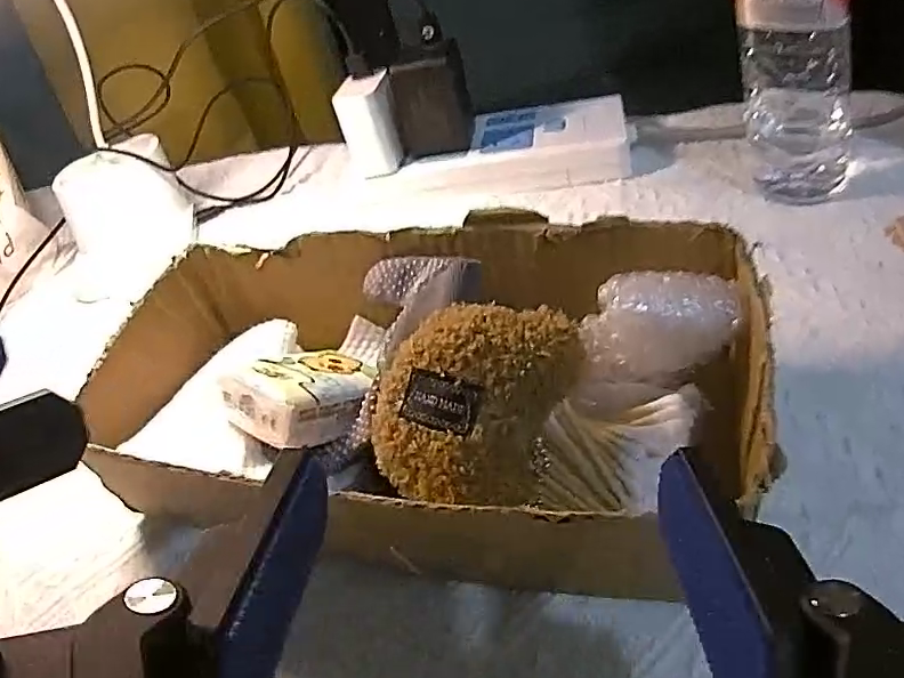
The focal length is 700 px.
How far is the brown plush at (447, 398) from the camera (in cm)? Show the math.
Real size ≈ 5.4 cm
Edges: (378, 387), (548, 415)
Apparent size = √((548 - 378)² + (415 - 387)²) = 172 px
Depth = focal length × real size / apparent size = 700 × 5.4 / 172 = 22.0 cm
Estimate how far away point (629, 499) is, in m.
0.208
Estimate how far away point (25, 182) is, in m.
0.649
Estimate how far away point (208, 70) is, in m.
0.619
